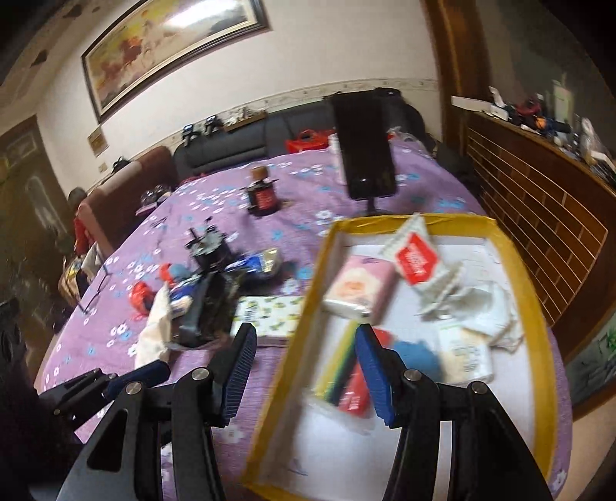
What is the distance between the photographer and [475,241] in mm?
260

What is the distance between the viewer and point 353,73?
1247 mm

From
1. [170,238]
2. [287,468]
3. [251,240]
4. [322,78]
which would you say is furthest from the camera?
[322,78]

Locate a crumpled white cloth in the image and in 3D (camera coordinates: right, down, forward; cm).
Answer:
[485,308], at (16.0, 3.8, 16.1)

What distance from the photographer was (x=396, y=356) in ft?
0.292

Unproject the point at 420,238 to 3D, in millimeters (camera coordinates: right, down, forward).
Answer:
(130, -31, 240)

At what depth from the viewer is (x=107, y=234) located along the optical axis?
1.140 meters

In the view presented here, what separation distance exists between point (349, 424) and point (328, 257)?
0.190 m

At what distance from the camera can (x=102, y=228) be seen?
42.99 inches

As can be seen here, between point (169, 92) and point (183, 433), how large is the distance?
7.397 ft

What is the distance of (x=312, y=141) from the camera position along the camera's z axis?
3.741 ft

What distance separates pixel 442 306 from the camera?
0.201 m

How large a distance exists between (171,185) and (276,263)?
6.043ft

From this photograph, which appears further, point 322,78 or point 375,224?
point 322,78

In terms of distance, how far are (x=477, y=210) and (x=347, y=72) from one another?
1.585 m

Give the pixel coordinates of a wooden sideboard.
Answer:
[539, 216]

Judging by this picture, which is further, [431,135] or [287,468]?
[431,135]

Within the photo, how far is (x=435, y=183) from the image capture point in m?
0.391

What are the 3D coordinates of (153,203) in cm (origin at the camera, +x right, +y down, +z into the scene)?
(-109.7, -45.8, 142.9)
